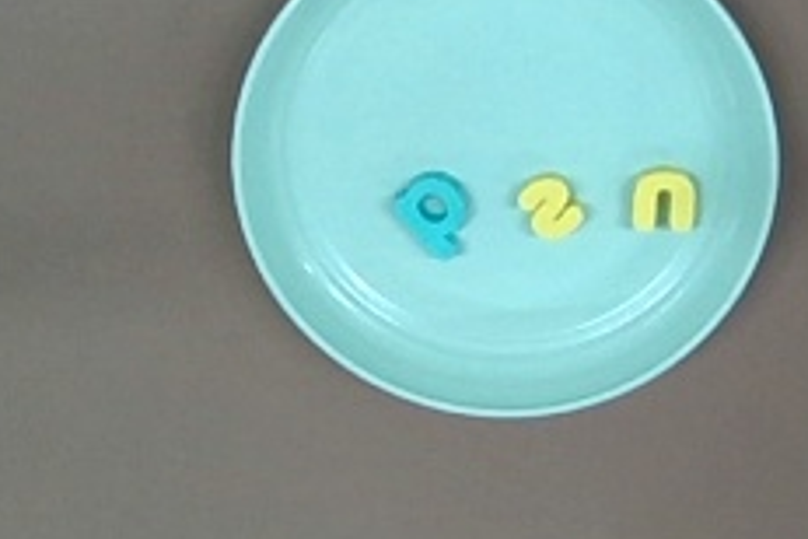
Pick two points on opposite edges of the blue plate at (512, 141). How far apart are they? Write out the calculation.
True span ~ 19.9 cm
Edges: (232, 161), (778, 161)
Span in pixels = 778 - 232 = 546 px
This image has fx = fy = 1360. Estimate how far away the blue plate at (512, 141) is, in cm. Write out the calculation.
Depth = focal length * true span / span in pixels = 1360 * 19.9 / 546 = 49.6 cm
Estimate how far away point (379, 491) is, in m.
0.57
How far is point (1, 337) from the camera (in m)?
0.54
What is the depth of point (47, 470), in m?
0.56
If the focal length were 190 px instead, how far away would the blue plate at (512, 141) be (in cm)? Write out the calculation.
Depth = focal length * true span / span in pixels = 190 * 19.9 / 546 = 6.9 cm
